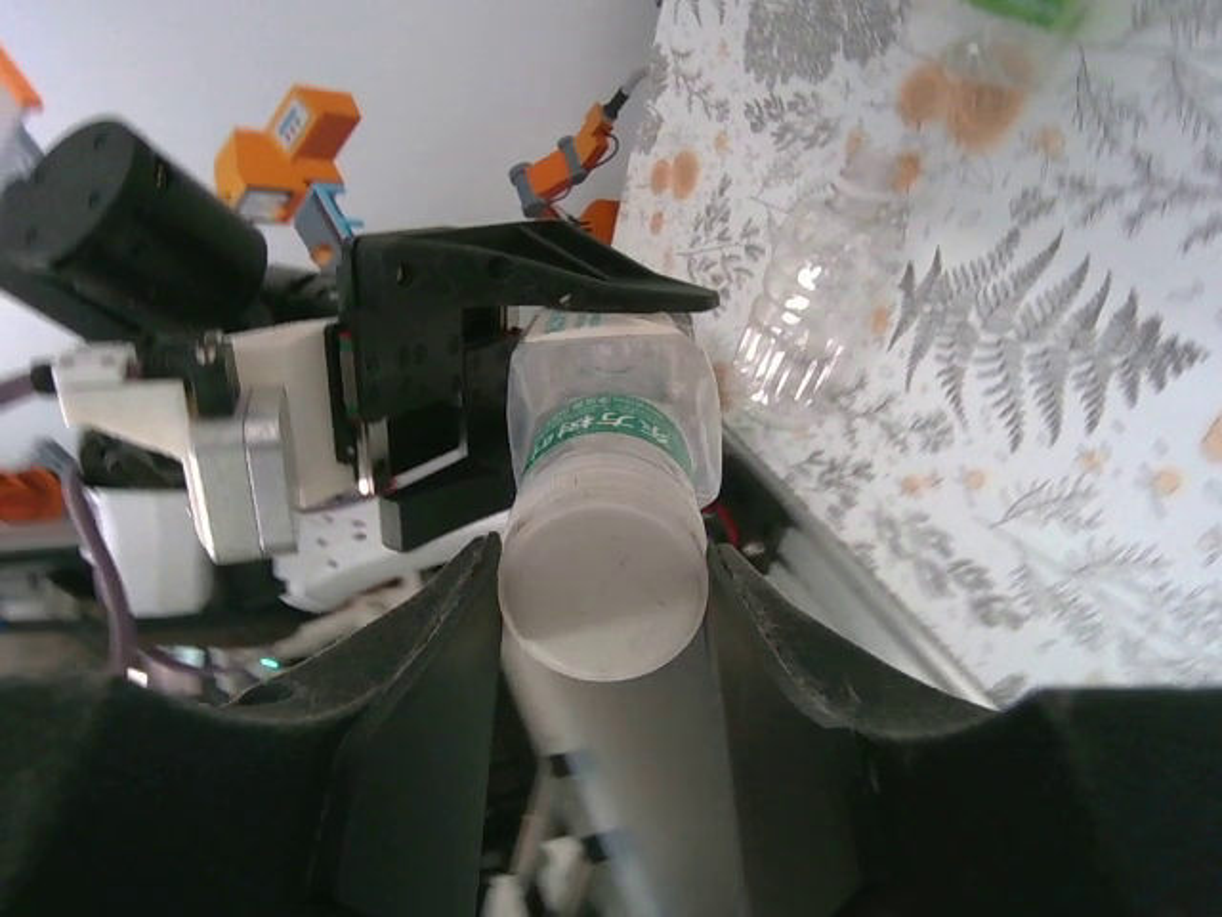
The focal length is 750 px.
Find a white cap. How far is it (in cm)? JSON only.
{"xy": [604, 574], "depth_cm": 13.8}
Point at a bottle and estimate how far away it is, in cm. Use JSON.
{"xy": [829, 276], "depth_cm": 46.3}
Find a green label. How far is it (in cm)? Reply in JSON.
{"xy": [625, 415], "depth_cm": 17.3}
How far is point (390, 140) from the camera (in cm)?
66.9
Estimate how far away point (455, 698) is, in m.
0.105
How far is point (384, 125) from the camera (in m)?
0.660
